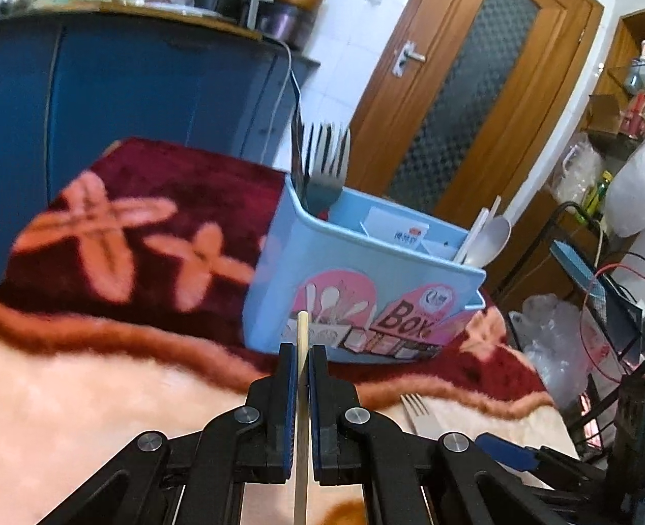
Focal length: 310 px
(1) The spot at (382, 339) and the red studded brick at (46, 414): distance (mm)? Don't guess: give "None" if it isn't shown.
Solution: None
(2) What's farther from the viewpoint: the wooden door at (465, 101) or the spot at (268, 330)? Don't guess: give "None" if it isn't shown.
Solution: the wooden door at (465, 101)
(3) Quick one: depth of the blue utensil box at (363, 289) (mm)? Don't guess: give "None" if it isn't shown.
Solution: 185 millimeters
